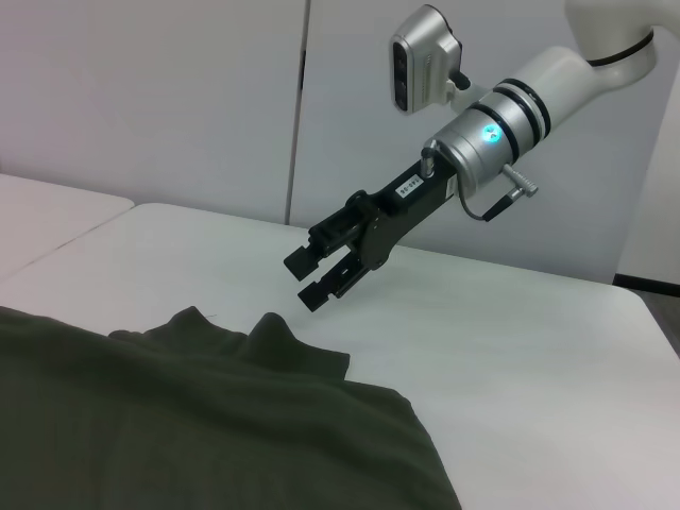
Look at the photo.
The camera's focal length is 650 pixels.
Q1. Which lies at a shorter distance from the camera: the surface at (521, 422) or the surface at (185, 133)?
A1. surface at (521, 422)

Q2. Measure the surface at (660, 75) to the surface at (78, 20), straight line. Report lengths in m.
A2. 0.645

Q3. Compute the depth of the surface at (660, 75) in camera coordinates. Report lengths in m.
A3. 0.660

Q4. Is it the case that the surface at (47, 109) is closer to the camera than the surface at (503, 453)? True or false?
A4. false

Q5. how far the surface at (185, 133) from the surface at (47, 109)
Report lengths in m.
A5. 0.183

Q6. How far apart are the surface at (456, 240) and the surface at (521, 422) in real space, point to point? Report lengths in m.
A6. 0.337

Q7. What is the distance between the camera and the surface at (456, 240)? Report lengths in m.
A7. 0.757

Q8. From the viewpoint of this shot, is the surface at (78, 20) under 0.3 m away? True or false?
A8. false

